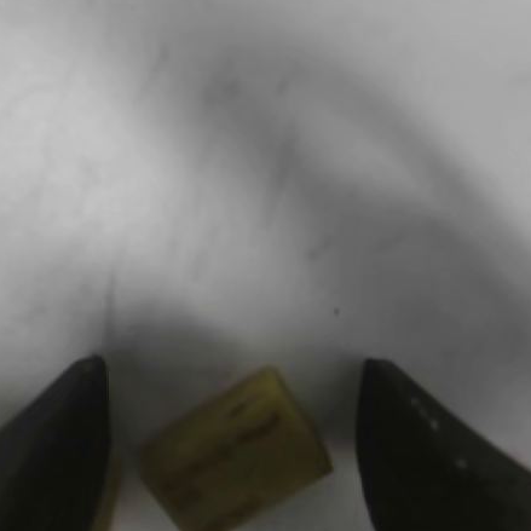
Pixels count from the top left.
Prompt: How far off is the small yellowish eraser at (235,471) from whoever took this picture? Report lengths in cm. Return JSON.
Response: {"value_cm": 11.6}

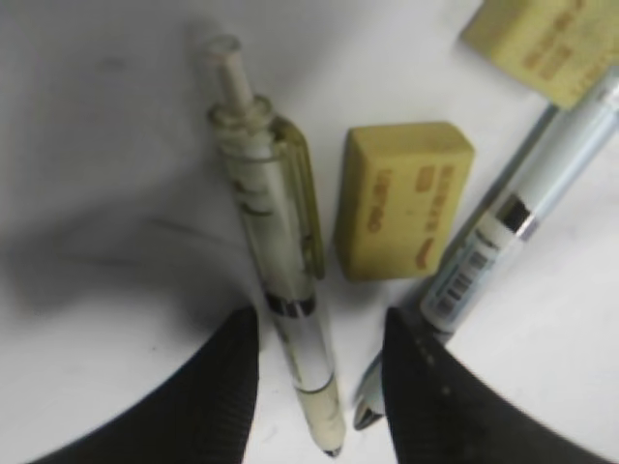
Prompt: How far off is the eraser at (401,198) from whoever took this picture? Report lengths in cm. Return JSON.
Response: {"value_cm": 8.7}

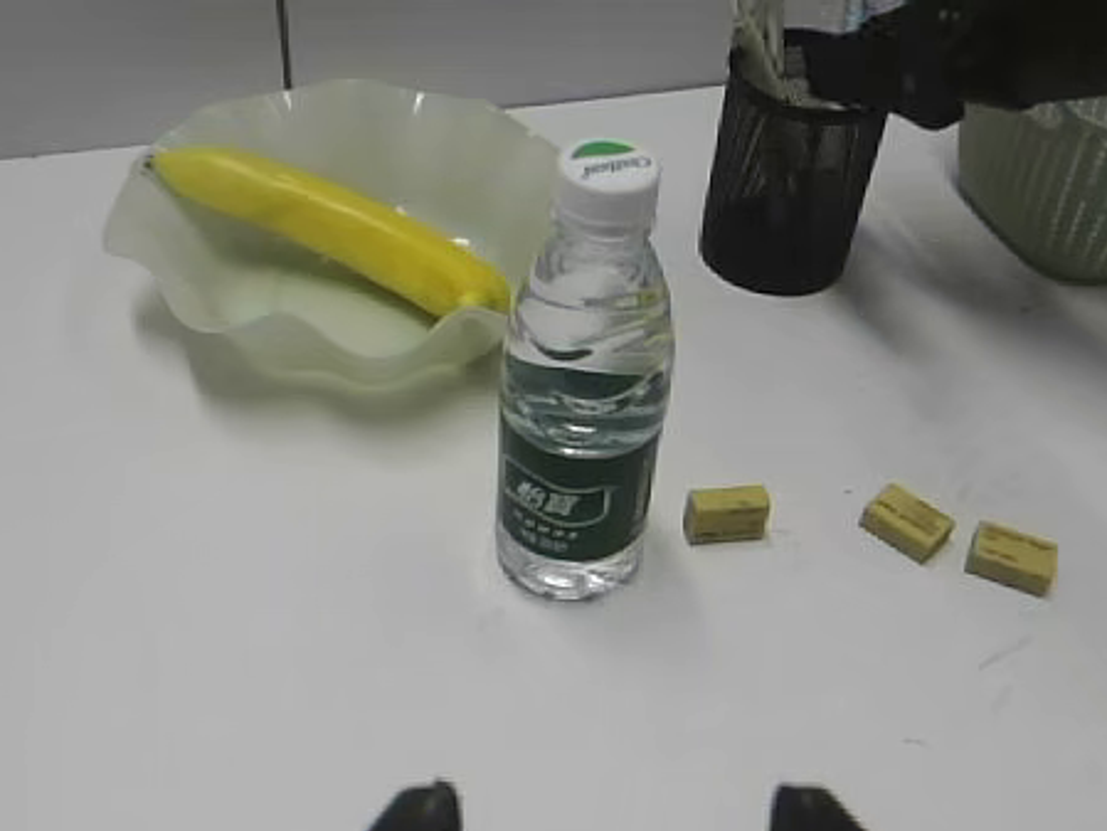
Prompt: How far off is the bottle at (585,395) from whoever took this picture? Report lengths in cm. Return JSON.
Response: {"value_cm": 39.2}

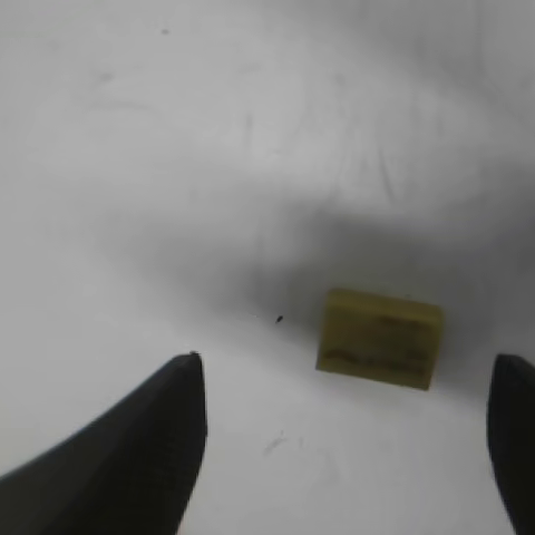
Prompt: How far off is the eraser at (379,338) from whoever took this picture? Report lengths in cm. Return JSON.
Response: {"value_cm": 14.5}

